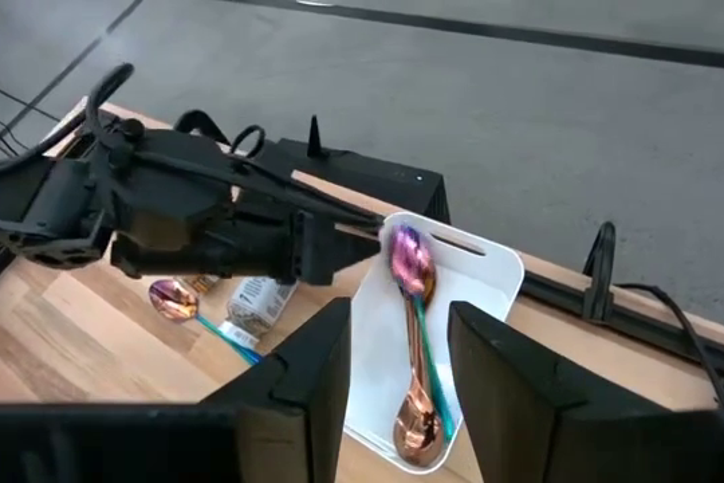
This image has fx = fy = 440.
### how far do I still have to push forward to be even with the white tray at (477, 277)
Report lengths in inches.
12.0

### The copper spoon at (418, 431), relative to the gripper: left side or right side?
right

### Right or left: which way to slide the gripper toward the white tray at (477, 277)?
right

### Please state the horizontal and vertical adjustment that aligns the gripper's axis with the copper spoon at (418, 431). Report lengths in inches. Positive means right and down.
[1.4, 8.2]

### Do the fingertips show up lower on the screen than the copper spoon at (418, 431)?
no

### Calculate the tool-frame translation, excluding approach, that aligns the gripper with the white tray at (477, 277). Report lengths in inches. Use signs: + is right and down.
[4.2, 5.1]

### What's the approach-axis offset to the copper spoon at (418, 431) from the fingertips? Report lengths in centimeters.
17.9

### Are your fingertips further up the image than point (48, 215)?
no

